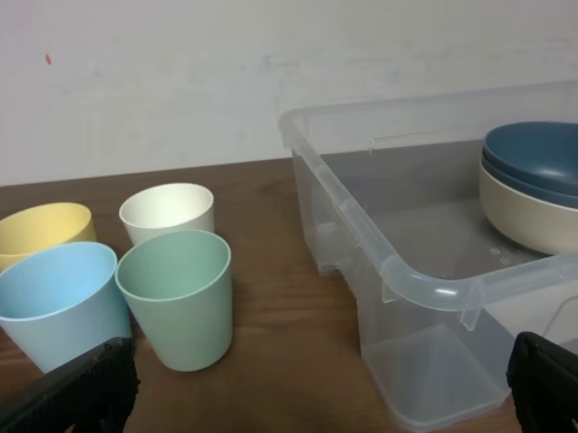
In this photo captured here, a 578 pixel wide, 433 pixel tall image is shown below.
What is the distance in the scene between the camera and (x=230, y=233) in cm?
45.2

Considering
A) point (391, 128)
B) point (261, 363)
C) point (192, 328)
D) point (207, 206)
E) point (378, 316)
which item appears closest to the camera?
point (378, 316)

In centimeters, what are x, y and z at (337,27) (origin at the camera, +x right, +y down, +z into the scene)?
(6.7, -25.8, 52.7)

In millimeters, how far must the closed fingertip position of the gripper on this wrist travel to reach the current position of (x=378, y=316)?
142

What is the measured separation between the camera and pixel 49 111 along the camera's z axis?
0.55 meters

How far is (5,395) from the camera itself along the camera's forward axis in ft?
0.96

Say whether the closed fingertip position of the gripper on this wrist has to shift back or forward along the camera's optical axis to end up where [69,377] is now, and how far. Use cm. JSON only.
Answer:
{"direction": "back", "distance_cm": 2.1}

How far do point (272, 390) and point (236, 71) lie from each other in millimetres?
426

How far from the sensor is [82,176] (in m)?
0.60

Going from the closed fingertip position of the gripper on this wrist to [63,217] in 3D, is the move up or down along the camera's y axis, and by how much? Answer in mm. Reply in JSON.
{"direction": "up", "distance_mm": 33}

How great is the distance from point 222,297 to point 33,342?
0.380 feet

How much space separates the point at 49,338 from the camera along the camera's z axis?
0.813 ft

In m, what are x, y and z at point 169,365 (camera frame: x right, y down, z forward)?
(-0.088, 0.110, 0.293)

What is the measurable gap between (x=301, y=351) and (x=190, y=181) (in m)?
0.35

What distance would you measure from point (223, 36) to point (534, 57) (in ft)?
1.52

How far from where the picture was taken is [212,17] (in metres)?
0.51

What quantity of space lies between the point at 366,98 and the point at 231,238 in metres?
0.30

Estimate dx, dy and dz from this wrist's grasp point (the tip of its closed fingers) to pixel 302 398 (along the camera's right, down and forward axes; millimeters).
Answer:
(4, 92, 173)

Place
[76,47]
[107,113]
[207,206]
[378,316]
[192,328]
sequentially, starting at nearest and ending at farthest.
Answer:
1. [378,316]
2. [192,328]
3. [207,206]
4. [76,47]
5. [107,113]

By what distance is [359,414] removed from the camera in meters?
0.26

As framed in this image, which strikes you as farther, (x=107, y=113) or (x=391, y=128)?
(x=107, y=113)

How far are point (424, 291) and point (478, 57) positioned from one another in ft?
1.76

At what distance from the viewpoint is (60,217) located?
34.9cm

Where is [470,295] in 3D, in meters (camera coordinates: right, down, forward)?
(0.076, 0.033, 0.158)

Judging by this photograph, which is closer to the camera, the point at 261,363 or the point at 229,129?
the point at 261,363

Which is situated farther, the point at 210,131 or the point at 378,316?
the point at 210,131

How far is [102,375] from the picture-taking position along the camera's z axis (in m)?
0.08
